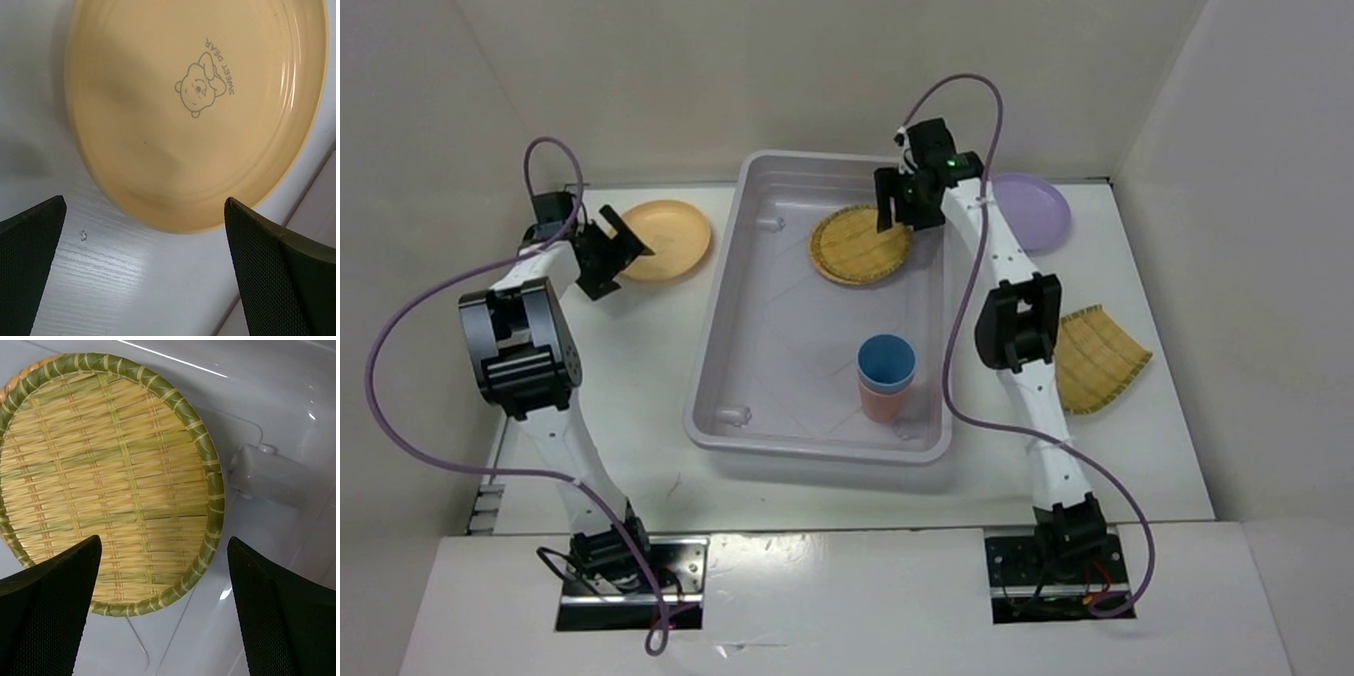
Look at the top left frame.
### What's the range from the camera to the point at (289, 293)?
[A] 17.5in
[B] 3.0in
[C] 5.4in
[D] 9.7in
[B]

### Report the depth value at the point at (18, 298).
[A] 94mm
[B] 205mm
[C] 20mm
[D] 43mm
[A]

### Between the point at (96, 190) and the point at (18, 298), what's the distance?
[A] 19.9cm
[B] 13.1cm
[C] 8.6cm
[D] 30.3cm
[C]

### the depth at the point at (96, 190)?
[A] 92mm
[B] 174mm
[B]

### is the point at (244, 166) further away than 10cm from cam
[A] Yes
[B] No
[A]

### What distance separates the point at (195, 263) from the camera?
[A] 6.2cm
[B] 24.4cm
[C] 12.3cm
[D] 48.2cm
[B]

